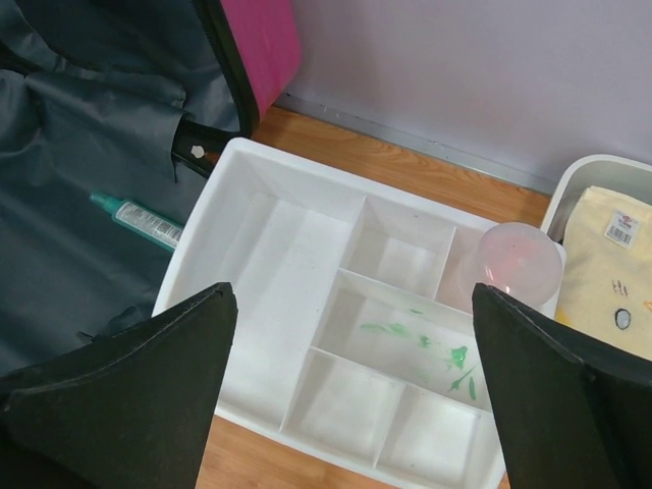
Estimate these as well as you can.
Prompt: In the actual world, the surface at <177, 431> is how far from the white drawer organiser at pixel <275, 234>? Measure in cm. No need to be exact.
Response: 24 centimeters

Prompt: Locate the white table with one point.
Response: This image doesn't seem to have a white table in it.

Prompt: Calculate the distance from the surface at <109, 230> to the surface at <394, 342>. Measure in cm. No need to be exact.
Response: Approximately 41 centimeters.

